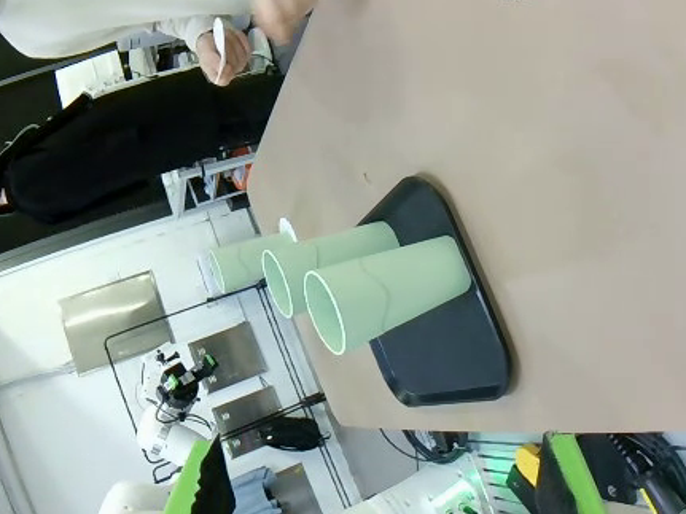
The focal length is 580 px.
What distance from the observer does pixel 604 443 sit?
0.658 m

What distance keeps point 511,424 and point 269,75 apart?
97.53 inches

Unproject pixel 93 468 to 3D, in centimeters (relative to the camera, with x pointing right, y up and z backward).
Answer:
(-185.2, -152.2, -377.8)

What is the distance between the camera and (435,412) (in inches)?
30.41

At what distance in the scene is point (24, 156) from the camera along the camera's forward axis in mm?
2212

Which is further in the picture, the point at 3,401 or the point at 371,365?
the point at 3,401

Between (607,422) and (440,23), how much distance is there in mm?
400

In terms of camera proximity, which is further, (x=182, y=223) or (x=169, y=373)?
(x=182, y=223)

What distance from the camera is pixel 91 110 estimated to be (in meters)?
2.257

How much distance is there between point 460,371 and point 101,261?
13.462 ft

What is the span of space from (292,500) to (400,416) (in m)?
3.716

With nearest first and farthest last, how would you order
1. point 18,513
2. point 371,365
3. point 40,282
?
point 371,365 → point 18,513 → point 40,282

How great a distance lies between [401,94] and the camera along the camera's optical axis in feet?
2.005

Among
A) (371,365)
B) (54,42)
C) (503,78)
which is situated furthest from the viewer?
(371,365)

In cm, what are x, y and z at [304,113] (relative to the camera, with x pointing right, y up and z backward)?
(-5.9, 21.9, -86.7)

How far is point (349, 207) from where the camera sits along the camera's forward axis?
2.708 feet

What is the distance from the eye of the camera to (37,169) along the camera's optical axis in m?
2.202

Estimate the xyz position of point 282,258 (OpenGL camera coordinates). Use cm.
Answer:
(-6.9, -0.2, -66.0)

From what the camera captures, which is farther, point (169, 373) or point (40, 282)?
point (40, 282)

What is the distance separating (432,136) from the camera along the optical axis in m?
0.586

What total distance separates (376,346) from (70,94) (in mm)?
3014

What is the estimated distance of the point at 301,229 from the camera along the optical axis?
104.6 cm

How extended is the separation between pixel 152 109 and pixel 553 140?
2201 mm
